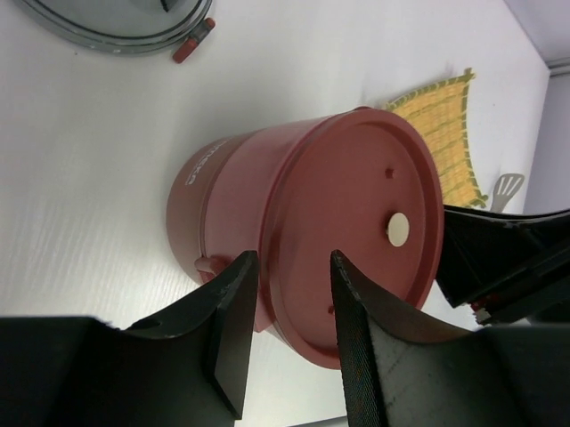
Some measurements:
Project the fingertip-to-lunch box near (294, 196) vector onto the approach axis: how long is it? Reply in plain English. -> 3.0 cm or so.
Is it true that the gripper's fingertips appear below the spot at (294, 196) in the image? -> Yes.
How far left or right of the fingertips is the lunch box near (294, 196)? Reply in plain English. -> About 0.1 cm to the right, I think.
